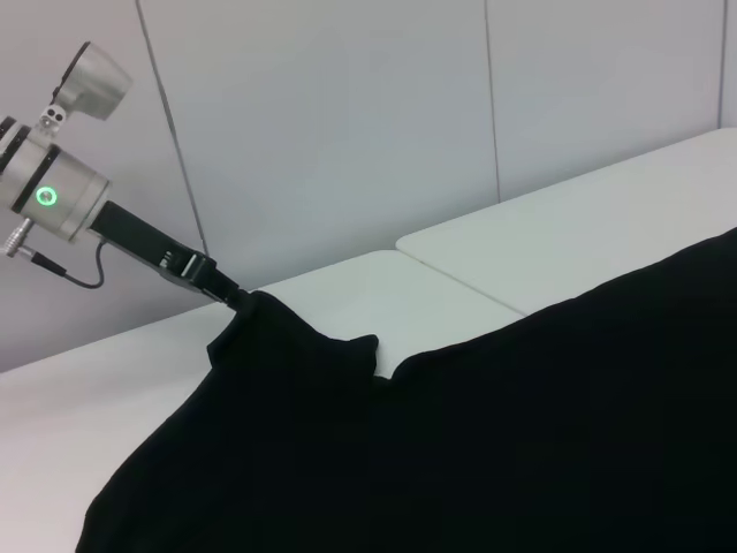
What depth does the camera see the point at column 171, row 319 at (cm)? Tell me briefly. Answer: Close to 73.0 cm.
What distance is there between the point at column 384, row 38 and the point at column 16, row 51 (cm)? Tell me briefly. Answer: Around 36.2 cm, point to point.
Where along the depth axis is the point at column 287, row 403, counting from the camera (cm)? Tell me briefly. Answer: Depth: 53.7 cm.
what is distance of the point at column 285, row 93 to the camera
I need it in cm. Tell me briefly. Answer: Its depth is about 74.1 cm.
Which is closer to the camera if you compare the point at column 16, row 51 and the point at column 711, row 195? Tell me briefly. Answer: The point at column 16, row 51, I think.
